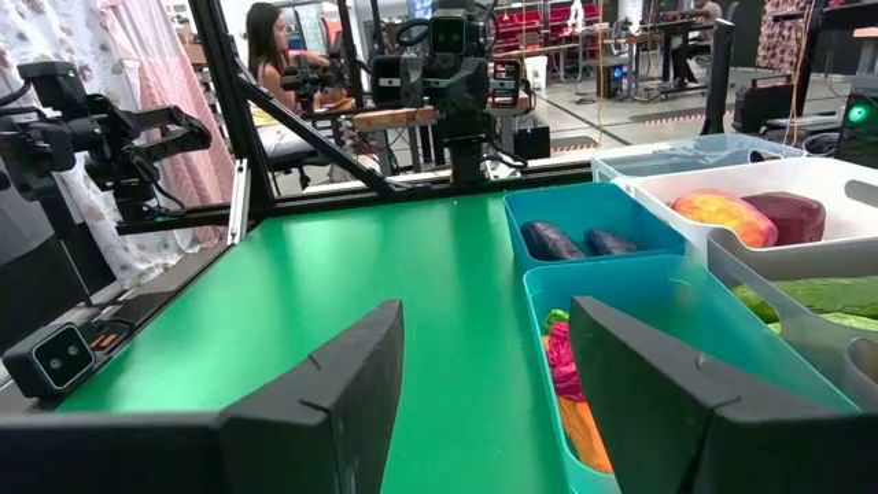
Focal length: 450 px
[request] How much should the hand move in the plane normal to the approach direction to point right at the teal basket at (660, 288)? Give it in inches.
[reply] Move the gripper 6.3 in right and 3.7 in down.
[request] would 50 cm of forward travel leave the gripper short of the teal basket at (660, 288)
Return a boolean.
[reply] false
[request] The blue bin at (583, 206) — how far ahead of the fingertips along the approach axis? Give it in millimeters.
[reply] About 406 mm.
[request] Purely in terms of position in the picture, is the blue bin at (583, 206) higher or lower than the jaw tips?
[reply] In the picture, the blue bin at (583, 206) appears higher than the jaw tips.
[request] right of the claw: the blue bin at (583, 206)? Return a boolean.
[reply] true
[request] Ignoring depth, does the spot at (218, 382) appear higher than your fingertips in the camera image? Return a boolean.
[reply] False.
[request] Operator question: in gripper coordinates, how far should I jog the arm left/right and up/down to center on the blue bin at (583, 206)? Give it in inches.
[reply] To center the blue bin at (583, 206) on the tool axis, the gripper moves 6.3 in right and 3.2 in down.
